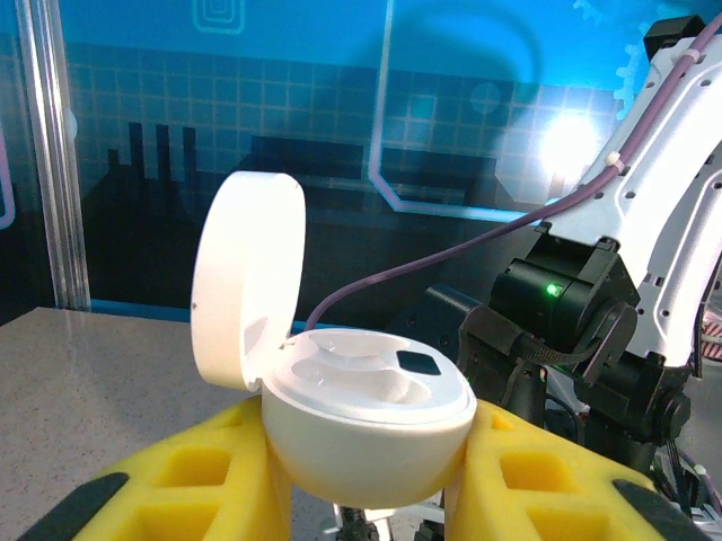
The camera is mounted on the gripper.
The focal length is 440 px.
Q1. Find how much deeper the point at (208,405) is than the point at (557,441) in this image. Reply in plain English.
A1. It's 434 mm deeper.

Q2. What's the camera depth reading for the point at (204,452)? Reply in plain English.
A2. 69 mm or so.

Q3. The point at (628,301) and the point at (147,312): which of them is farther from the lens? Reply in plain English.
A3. The point at (147,312) is further away.

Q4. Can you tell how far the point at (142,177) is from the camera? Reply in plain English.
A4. I'd estimate 704 mm.

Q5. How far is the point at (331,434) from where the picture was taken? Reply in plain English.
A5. Roughly 66 mm.

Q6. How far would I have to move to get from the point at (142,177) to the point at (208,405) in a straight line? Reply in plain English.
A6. Around 405 mm.

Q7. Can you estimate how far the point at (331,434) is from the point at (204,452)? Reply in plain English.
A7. Close to 21 mm.

